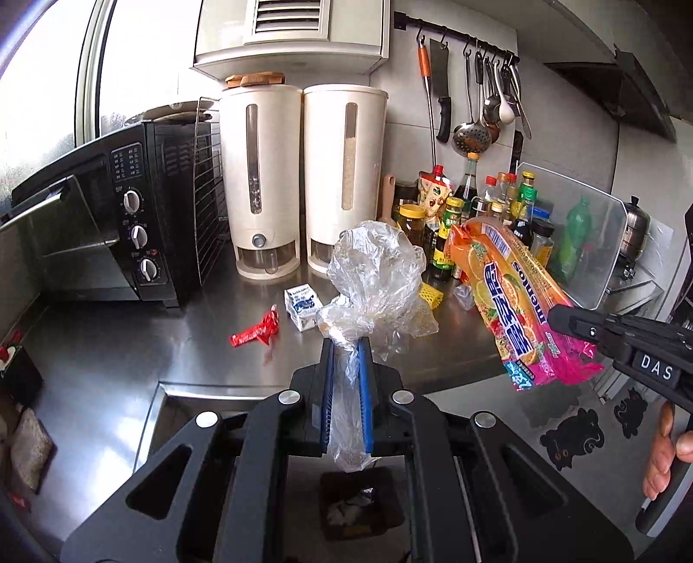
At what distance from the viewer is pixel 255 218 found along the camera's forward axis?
1.580ft

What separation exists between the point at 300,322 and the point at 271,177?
266 millimetres

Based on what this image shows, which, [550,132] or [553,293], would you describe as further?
[550,132]

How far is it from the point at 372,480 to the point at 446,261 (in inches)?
26.38

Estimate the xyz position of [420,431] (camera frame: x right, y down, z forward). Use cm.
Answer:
(1.9, 4.0, 6.0)

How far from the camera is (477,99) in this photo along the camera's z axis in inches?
20.90

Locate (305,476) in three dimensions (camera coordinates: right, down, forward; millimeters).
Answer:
(-114, 548, 584)

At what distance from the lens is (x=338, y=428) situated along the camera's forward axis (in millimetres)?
108

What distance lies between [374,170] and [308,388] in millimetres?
483

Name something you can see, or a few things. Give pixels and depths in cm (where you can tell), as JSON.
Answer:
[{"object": "wall rail", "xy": [468, 39]}, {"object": "black oven", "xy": [100, 234]}, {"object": "red wrapper", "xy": [256, 333], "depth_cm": 40.1}, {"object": "candy bag", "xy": [519, 303], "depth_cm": 16.5}, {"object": "small white carton", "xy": [300, 305], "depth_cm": 44.4}, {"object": "crumpled clear plastic bag", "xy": [374, 277]}]

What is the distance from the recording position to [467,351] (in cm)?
39.3

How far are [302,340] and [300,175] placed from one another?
1.149 ft

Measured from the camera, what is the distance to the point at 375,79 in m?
0.553

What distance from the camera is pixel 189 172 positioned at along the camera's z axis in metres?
0.463

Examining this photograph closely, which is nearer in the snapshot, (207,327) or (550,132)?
(207,327)

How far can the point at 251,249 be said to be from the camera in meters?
0.515

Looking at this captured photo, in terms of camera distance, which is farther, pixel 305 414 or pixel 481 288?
pixel 481 288

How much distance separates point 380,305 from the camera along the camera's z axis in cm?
11.9
